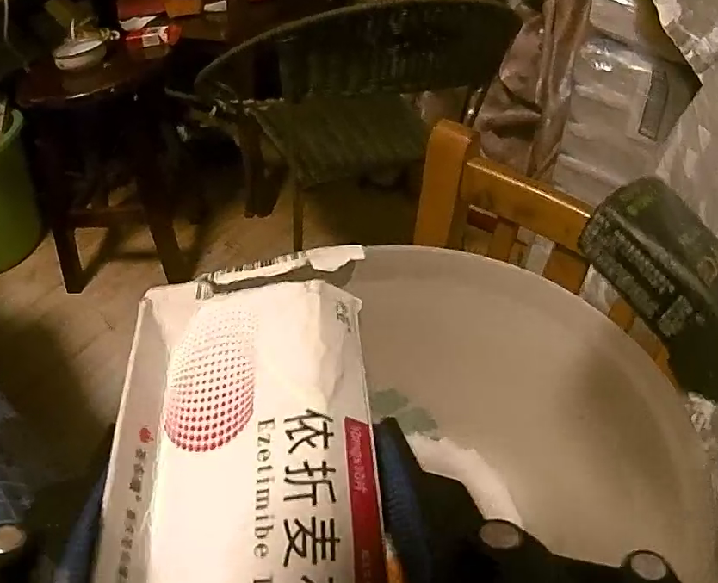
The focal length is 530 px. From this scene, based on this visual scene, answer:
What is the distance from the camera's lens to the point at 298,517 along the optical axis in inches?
3.32

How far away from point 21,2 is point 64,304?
692 millimetres

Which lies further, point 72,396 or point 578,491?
point 72,396

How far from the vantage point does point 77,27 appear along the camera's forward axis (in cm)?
96.9

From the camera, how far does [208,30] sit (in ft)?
3.234

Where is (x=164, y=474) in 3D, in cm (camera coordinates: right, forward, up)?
(-3.6, 9.1, -3.5)

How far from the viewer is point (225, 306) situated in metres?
0.116

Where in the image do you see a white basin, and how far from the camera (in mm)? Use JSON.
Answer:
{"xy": [594, 394], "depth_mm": 256}

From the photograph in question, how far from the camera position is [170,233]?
0.950m

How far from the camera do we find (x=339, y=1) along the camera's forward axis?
114.1 centimetres

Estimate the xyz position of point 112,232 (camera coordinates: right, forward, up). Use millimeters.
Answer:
(-576, 1144, 143)

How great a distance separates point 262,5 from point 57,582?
120.7 cm

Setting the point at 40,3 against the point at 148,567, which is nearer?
the point at 148,567

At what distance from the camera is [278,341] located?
0.111 m

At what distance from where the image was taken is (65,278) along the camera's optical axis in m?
0.980

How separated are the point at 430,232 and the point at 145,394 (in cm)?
35.0

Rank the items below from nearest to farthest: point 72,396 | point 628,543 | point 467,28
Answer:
1. point 628,543
2. point 467,28
3. point 72,396

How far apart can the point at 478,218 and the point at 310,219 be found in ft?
2.675
